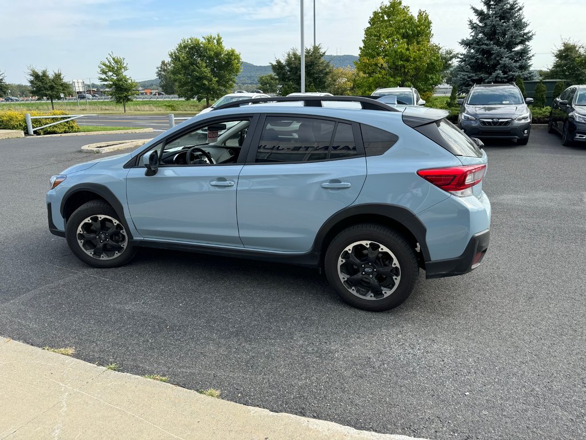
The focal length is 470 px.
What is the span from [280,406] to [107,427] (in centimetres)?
94

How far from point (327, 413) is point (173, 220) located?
249 centimetres

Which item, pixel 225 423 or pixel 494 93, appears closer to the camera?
pixel 225 423

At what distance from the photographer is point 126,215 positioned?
4.65 meters

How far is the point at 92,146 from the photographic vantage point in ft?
47.1

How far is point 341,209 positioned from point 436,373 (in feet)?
4.63

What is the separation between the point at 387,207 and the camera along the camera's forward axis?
3684mm

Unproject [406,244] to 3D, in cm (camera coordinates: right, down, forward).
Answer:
(89, 19, 372)

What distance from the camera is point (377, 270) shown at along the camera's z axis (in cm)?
382

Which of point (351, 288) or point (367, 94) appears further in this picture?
point (367, 94)

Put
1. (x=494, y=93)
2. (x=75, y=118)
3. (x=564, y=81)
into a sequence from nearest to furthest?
(x=494, y=93) → (x=75, y=118) → (x=564, y=81)

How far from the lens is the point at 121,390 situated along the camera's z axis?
280 centimetres

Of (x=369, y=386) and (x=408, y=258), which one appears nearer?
(x=369, y=386)

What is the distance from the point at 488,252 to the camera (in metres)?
5.29

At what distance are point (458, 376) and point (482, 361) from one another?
0.91 ft

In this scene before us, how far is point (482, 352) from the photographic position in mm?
3312

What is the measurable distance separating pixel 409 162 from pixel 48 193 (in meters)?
3.74

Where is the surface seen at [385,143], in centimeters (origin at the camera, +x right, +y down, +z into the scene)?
(74, -61, 379)

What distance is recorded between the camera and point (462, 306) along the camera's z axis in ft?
13.3

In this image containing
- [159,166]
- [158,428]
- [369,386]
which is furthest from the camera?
[159,166]

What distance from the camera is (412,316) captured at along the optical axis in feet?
12.7

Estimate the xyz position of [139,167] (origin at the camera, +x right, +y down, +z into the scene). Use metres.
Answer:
(-1.49, -0.51, 4.58)

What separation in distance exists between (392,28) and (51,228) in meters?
25.9
